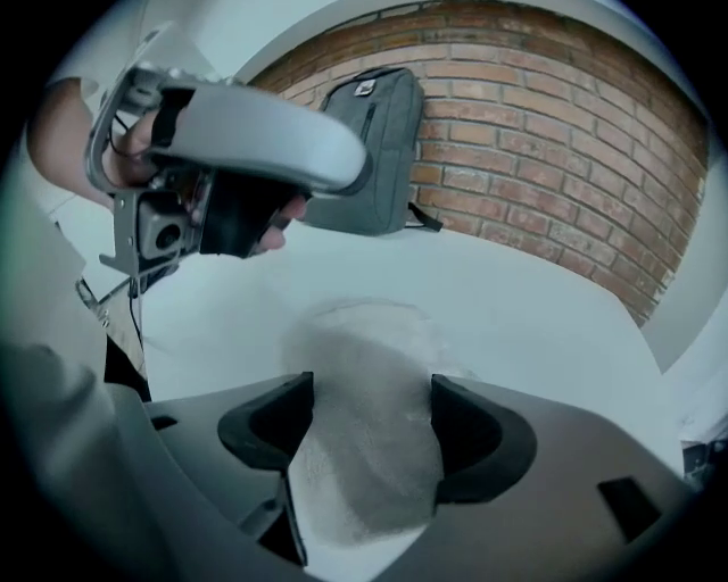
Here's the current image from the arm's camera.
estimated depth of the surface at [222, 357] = 14 centimeters
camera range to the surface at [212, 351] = 14 centimeters
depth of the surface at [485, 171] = 32 centimeters
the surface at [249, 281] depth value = 24 centimeters
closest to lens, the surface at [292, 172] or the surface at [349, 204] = the surface at [292, 172]
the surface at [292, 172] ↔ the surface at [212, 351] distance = 20 centimeters
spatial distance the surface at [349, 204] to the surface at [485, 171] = 34 centimeters
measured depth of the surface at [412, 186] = 43 centimeters
